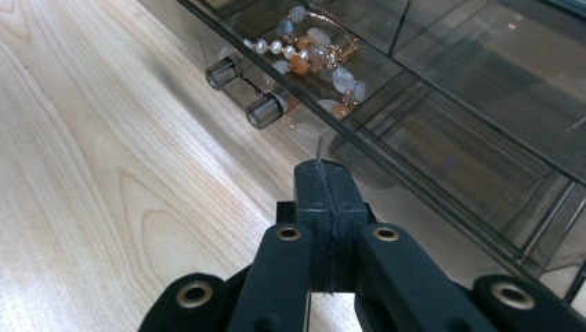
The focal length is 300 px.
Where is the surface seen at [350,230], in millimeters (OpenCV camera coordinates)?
(15, 16, 77)

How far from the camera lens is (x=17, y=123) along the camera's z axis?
175 millimetres

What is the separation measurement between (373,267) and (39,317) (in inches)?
5.74

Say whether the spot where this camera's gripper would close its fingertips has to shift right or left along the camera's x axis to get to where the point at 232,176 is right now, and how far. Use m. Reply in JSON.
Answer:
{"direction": "left", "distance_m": 0.040}

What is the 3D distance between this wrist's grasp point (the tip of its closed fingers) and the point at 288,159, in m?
0.05

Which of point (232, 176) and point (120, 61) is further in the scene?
point (120, 61)

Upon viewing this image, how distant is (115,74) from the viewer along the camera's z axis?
193mm

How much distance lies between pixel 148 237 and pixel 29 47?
0.569 ft

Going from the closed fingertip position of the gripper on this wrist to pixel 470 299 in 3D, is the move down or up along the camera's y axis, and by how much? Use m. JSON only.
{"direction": "down", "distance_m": 0.018}

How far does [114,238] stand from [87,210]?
0.072 feet

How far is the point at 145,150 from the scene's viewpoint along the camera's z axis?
16.5 centimetres

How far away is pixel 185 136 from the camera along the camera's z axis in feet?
0.56

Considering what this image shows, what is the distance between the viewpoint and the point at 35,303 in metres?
0.13

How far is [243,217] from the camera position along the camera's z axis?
5.76 inches

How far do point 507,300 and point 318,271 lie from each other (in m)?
0.04

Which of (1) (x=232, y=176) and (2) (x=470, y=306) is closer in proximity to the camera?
(2) (x=470, y=306)

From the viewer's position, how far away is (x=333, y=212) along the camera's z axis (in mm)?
76

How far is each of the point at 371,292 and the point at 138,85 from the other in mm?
185

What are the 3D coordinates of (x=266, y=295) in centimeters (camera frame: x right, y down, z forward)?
(-0.5, 2.3, 5.3)

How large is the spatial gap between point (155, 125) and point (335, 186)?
0.421 feet

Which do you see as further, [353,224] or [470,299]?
[353,224]

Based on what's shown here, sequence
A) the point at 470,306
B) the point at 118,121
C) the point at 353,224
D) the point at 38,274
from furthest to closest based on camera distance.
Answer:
the point at 118,121
the point at 38,274
the point at 353,224
the point at 470,306

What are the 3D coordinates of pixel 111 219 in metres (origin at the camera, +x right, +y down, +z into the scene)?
(-0.089, 0.026, 0.146)

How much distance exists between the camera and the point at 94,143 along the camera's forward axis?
168 mm

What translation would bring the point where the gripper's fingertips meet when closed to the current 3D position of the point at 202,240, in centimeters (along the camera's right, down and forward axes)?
(-5.1, 2.8, 2.9)

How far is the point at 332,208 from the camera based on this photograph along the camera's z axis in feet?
0.26

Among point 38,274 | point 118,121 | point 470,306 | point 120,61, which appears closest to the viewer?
point 470,306
